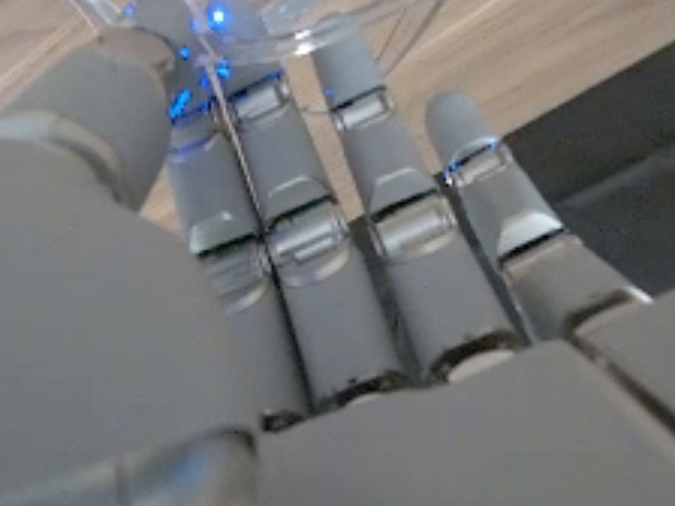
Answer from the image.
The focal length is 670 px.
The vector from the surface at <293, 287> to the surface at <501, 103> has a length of 0.421 m.
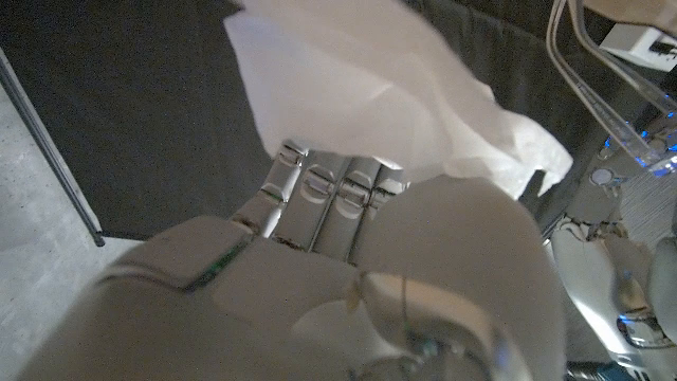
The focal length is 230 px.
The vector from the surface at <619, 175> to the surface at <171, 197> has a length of 0.873 m.
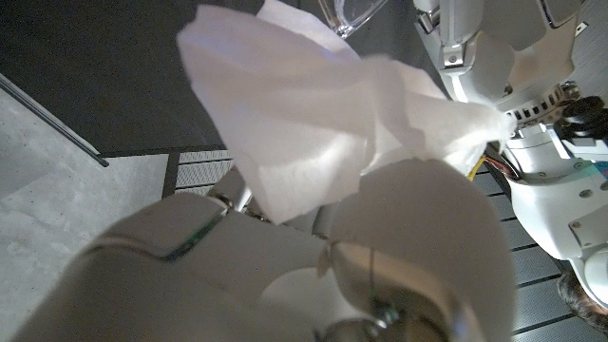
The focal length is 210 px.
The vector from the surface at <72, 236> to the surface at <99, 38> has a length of 0.710 m.
